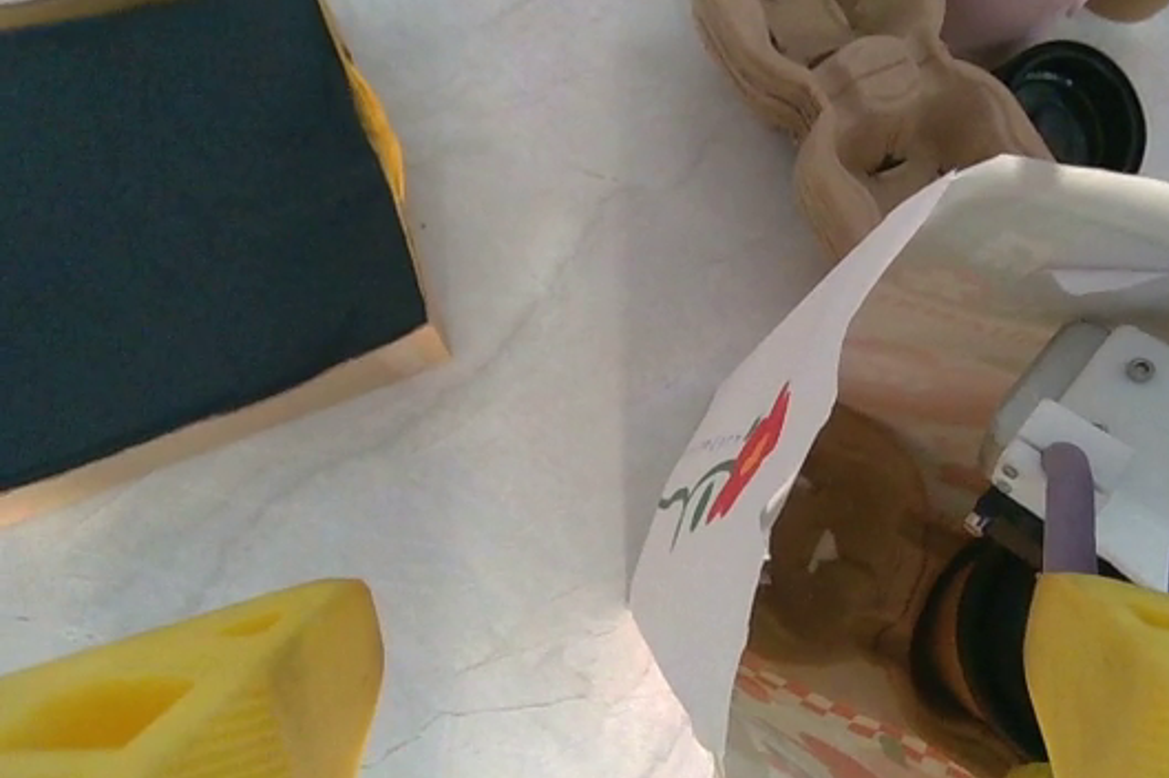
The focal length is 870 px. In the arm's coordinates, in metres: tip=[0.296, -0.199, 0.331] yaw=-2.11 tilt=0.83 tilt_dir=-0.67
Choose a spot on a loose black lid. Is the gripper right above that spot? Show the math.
Loose black lid: pixel (1077, 102)
Where the gripper would land: (596, 627)
Error right in the image ≈ 0.246 m
Error up in the image ≈ 0.259 m
Image right, in the arm's axes = (cos(yaw), sin(yaw)) = (cos(-2.11), sin(-2.11)) = (-0.513, -0.858)
Image up, in the arm's axes = (-sin(yaw), cos(yaw)) = (0.858, -0.513)
Move = error right · image right + error up · image up = 0.246 · (-0.513, -0.858) + 0.259 · (0.858, -0.513) = (0.096, -0.344) m
New position = tip + move = (0.296, -0.199) + (0.096, -0.344) = (0.392, -0.543) m
Length of the move = √(0.096² + (-0.344)²) = 0.357 m
Lined up (within 0.02 m)? 0.357 ≥ 0.02, so no
